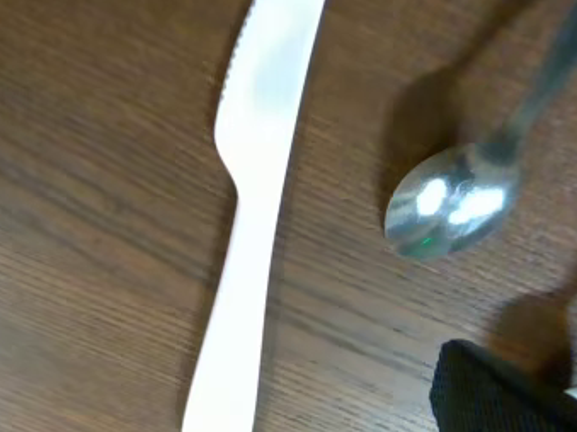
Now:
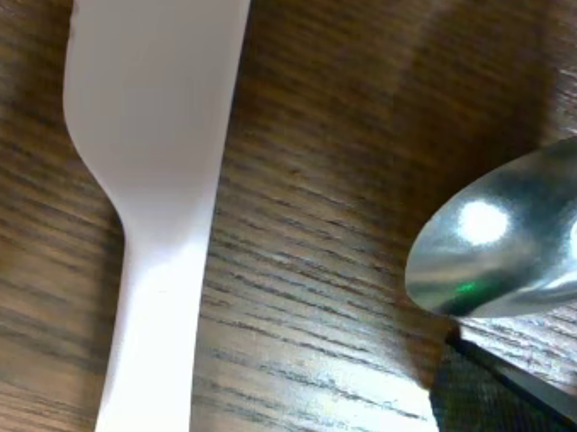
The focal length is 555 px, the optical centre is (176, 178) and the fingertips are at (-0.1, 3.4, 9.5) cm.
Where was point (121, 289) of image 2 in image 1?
[231, 235]
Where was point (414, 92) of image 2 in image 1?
[383, 132]
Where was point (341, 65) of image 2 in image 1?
[347, 117]
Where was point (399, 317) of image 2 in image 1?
[383, 259]
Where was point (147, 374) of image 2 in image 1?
[241, 288]
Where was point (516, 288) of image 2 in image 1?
[445, 241]
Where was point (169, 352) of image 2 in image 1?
[254, 275]
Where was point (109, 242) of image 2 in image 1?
[227, 206]
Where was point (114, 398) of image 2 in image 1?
[220, 306]
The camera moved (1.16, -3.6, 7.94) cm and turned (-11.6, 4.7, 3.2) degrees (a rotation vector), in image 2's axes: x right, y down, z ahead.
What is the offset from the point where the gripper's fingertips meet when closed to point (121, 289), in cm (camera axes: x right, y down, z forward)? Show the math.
Same point in image 1: (231, 235)
Lens distortion: small
Without the rotation = (231, 235) rotated by (11.6, -4.7, -3.2) degrees = (185, 120)
Shift in y = 120 − 289 = -169 px
Pixels from centre = 120 − 178 = -58 px
Depth = (focal length × move down − pixels from centre × move ahead) / shift = (555 × (-3.6) − (-58) × 7.94) / (-169) = (-1998 − (-460.52)) / (-169) = -1537.48 / (-169) = 9.1 cm
Right of the camera = (x − centre x) × depth / focal length = (121 − 176) × 9.1 / 555 = -0.9 cm
Down from the camera = (y − centre y) × depth / focal length = (289 − 178) × 9.1 / 555 = 1.8 cm
From the fingertips = (right, down, depth) − fingertips = (-0.9, 1.8, 9.1) − (-0.1, 3.4, 9.5) = (-0.8, -1.6, -0.4) cm
Would the fingertips close on that exact spot? maybe
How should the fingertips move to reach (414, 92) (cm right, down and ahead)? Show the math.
Same point in image 1: (383, 132)
Lens distortion: small
Without the rotation = (383, 132) rotated by (11.6, -4.7, -3.2) degrees = (333, 8)
Shift in y = 8 − 92 = -84 px
Pixels from centre = 8 − 178 = -170 px
Depth = (focal length × move down − pixels from centre × move ahead) / shift = (555 × (-3.6) − (-170) × 7.94) / (-84) = (-1998 − (-1349.8)) / (-84) = -648.2 / (-84) = 7.7 cm
Right of the camera = (x − centre x) × depth / focal length = (414 − 176) × 7.7 / 555 = 3.3 cm
Down from the camera = (y − centre y) × depth / focal length = (92 − 178) × 7.7 / 555 = -1.2 cm
From the fingertips = (right, down, depth) − fingertips = (3.3, -1.2, 7.7) − (-0.1, 3.4, 9.5) = (3.4, -4.6, -1.8) cm
Would the fingertips close on that exact spot? no
